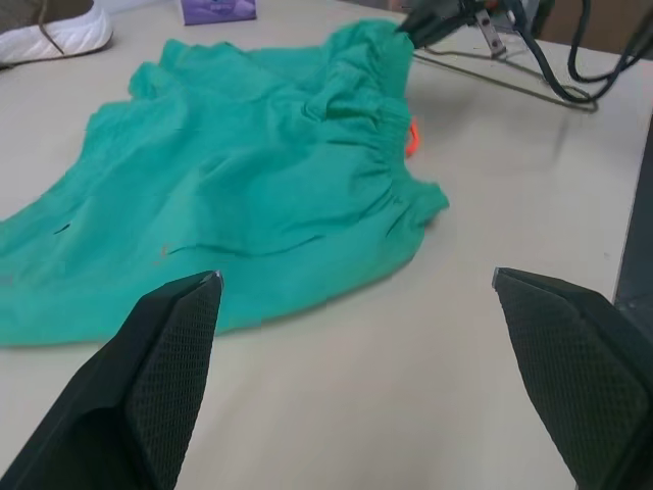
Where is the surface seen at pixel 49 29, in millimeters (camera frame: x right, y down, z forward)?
(-343, -270, 487)

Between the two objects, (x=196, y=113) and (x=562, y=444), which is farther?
(x=196, y=113)

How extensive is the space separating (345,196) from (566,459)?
21.7 centimetres

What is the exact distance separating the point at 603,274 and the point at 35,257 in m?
0.36

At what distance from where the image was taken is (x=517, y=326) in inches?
3.62

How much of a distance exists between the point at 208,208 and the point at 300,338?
0.324 ft

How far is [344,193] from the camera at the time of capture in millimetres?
276

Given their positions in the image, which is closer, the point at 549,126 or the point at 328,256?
the point at 328,256

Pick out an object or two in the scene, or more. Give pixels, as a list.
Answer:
- thin dark wire hanger (526,91)

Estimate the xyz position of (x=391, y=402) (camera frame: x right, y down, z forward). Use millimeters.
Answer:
(31, 76, 195)

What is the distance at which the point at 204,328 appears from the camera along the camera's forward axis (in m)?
0.09

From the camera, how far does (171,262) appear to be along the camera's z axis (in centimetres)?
22.3

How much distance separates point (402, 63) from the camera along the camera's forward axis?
358mm

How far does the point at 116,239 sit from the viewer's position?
25.7cm

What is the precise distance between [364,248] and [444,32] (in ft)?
0.77

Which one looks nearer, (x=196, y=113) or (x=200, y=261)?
(x=200, y=261)

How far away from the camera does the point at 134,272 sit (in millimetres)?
228

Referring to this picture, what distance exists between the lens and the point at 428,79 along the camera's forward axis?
475 mm
